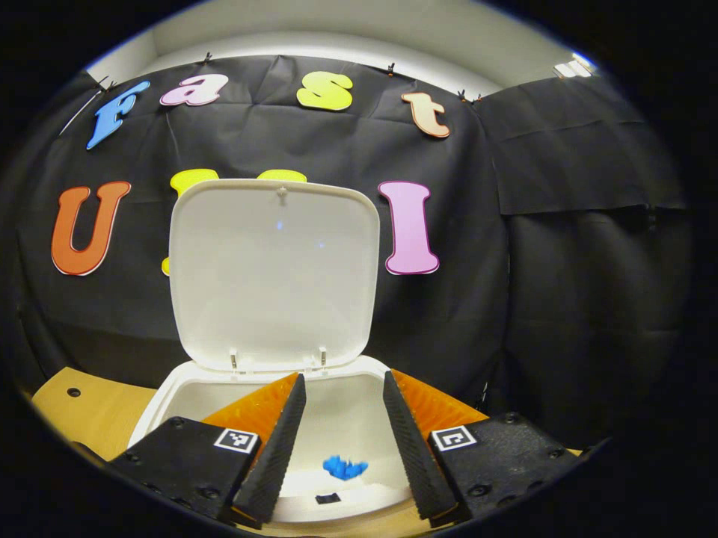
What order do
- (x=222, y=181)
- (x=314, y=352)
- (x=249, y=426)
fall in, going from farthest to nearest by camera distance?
1. (x=314, y=352)
2. (x=222, y=181)
3. (x=249, y=426)

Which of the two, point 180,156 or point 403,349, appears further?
point 403,349

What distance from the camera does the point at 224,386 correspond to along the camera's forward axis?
165 millimetres

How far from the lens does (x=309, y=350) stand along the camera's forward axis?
0.21m

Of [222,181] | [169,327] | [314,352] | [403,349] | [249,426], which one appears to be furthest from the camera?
[403,349]

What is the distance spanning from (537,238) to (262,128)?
0.97 m

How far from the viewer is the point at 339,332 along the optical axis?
223 millimetres

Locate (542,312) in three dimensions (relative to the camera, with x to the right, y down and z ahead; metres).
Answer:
(0.674, 0.172, 0.671)

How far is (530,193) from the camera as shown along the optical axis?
2.342ft

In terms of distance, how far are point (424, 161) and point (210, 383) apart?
2.650 ft

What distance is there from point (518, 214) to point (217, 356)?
0.93 meters

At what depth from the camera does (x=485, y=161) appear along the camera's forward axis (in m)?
0.73

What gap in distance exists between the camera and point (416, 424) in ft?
0.25

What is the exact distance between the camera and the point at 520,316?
667mm

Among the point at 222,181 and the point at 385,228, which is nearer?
the point at 222,181

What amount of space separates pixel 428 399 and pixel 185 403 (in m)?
0.19

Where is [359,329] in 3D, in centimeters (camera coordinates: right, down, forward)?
(0.1, 6.9, 23.1)

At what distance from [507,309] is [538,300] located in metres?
0.14

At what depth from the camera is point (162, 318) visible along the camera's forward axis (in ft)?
1.24

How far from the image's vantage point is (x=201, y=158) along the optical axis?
43.6cm

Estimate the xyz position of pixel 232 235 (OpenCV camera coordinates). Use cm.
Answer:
(-10.1, -3.1, 17.2)

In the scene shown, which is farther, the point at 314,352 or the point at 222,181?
the point at 314,352

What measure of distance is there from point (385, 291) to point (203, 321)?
49.8 centimetres
